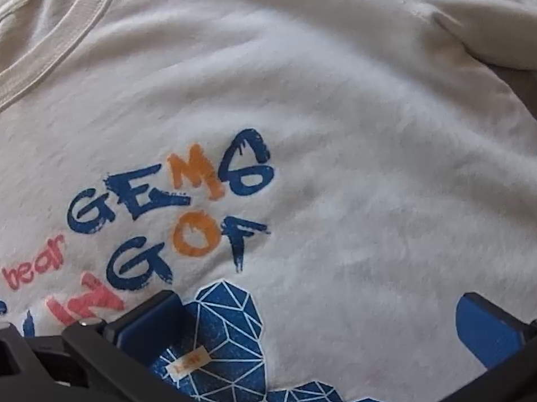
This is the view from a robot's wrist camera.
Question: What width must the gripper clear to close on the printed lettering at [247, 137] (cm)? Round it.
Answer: 2 cm.

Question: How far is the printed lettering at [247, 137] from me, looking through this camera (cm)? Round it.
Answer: 17 cm.

